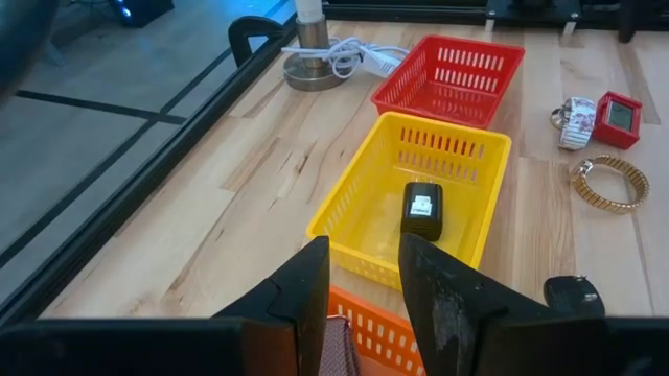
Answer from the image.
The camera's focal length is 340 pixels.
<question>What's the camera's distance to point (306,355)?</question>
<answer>6.7 cm</answer>
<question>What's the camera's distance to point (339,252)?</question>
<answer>24.7 cm</answer>
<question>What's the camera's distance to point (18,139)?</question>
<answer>210.8 cm</answer>
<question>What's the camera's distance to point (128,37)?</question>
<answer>303.0 cm</answer>
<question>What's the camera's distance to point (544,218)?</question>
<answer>28.7 cm</answer>
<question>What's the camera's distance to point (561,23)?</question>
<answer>48.4 cm</answer>
